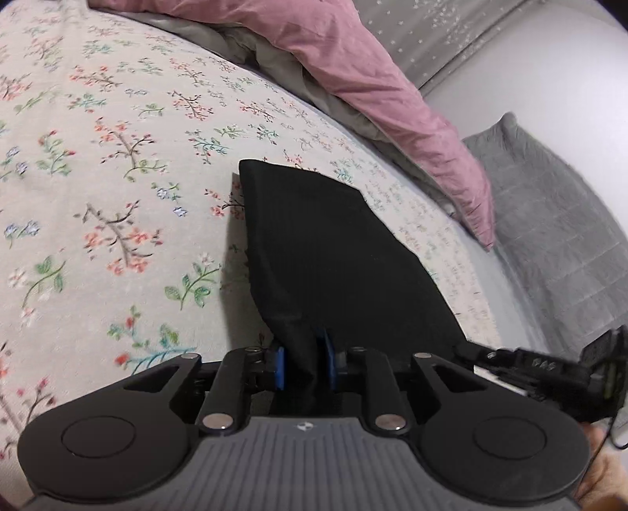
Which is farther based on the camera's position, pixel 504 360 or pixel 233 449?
pixel 504 360

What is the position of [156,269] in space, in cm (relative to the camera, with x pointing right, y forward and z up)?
(-7.3, 12.7, -0.1)

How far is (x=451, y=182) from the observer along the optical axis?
2.466ft

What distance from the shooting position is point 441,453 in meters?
0.046

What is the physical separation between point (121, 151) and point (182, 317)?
0.381ft

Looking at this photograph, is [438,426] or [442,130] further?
[442,130]

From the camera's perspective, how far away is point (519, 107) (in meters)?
1.323

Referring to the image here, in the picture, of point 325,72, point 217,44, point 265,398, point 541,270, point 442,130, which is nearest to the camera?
point 265,398

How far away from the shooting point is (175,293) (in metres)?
0.129

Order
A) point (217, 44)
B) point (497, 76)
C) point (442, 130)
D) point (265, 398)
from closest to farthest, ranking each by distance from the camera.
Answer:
1. point (265, 398)
2. point (217, 44)
3. point (442, 130)
4. point (497, 76)

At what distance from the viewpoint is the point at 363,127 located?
1.967 ft

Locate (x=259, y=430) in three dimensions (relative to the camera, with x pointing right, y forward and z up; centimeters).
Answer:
(-1.0, 5.7, -3.6)

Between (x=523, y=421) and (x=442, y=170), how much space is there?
80.8cm

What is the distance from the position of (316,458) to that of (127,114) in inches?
9.26

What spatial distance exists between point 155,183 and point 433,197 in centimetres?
77.9

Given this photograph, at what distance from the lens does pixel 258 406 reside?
124mm

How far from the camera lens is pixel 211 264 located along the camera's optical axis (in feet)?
0.502

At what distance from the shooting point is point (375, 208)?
1.256ft

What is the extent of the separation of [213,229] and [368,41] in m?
0.588

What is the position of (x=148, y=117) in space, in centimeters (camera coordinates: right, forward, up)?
(-12.3, 17.9, 11.6)

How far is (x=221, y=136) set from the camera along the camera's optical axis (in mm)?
230

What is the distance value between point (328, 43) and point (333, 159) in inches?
11.34

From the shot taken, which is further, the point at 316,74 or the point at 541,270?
the point at 541,270
